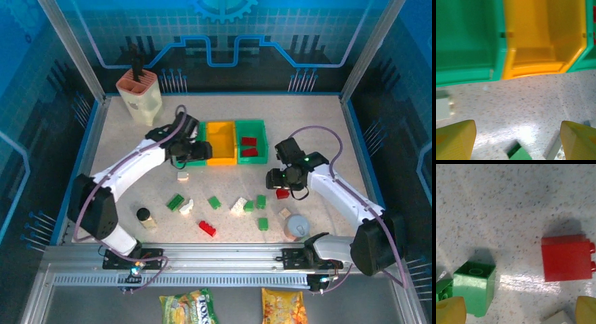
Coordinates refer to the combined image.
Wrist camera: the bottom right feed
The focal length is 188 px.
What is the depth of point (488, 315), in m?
0.205
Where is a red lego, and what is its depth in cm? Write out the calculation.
Location: (567, 258)
Edges: (542, 260), (590, 256)
Span in the image = √((590 - 542)² + (260 - 256)²) = 48 px
Physical span ≈ 3.8 cm
Distance = focal length × physical span / span in the image = 188 × 3.8 / 48 = 14.9 cm
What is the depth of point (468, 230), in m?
0.188
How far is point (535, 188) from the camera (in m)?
0.172
